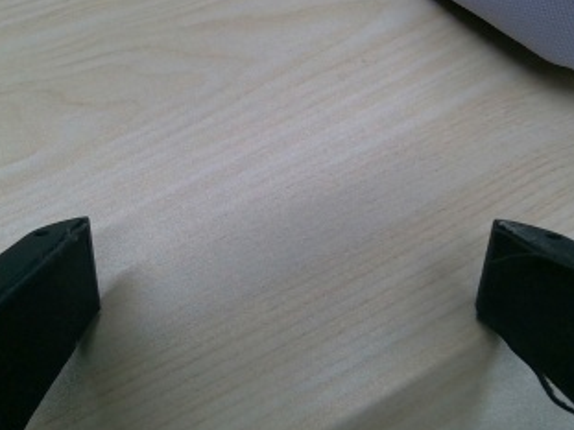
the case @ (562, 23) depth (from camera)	121 millimeters
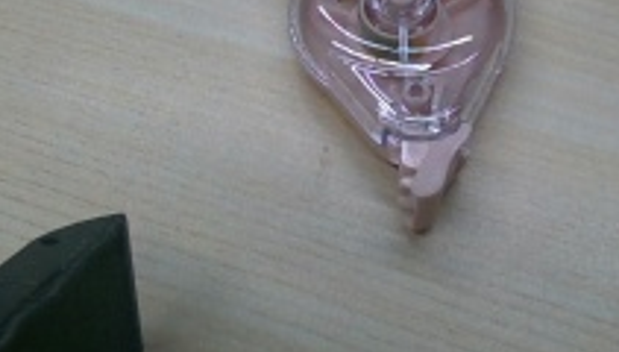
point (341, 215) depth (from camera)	111 millimeters
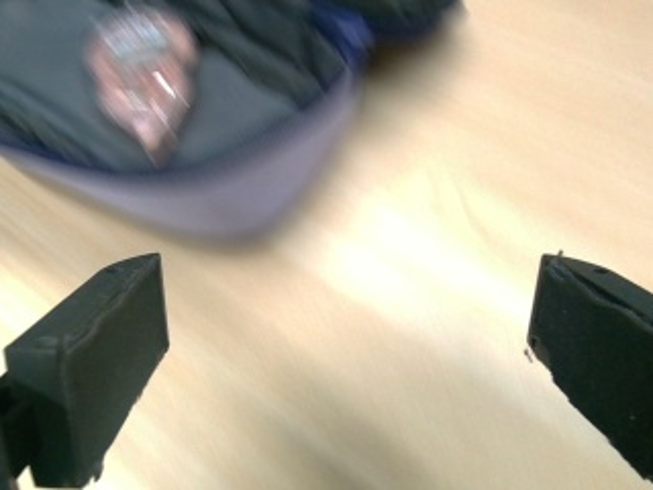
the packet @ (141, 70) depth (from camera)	206 millimeters
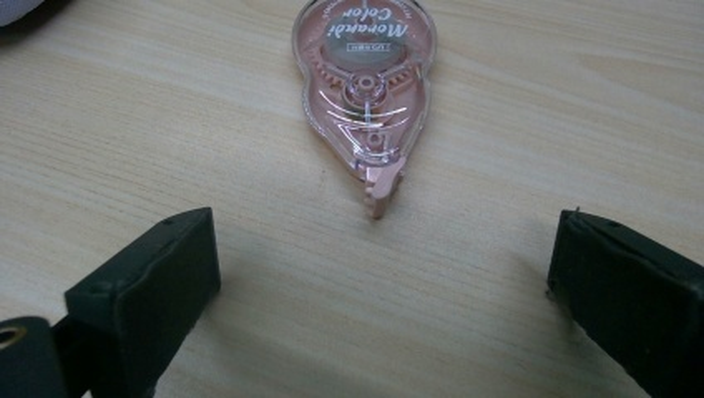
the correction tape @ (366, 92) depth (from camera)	116 millimeters
